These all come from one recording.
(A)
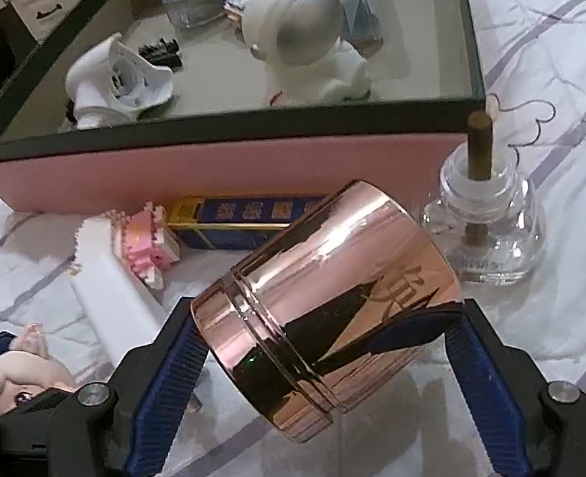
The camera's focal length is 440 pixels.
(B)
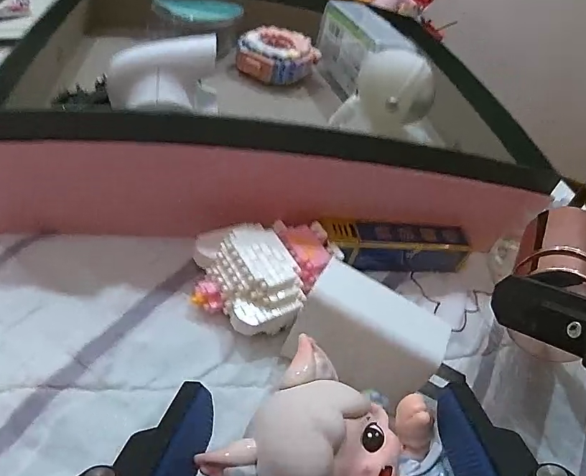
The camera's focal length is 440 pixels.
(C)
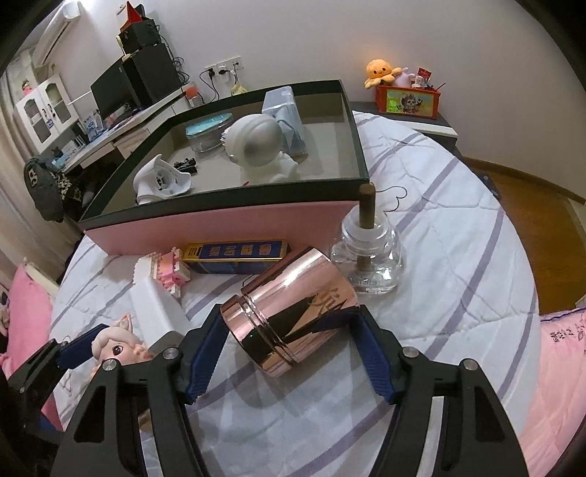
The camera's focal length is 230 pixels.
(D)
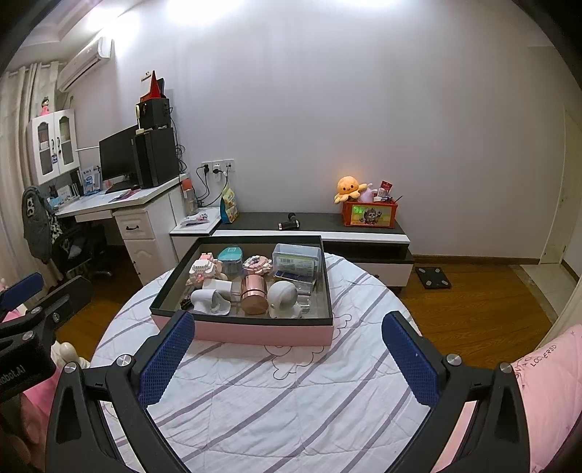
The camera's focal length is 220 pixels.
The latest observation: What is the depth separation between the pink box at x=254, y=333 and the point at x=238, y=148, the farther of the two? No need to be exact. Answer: 1080 millimeters.
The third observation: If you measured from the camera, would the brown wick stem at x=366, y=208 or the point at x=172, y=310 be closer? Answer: The brown wick stem at x=366, y=208.
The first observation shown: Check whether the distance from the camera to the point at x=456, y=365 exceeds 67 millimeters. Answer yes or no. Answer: Yes.
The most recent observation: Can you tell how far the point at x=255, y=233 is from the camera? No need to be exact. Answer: 1303 millimeters.
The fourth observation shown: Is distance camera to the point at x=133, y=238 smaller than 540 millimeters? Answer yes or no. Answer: No.
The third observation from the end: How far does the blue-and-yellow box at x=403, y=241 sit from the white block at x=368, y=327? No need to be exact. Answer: 72 millimeters.
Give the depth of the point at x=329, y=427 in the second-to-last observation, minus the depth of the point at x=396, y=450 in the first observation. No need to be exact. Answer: -40 millimeters.
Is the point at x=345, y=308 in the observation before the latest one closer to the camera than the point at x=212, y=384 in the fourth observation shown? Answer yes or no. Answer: Yes.
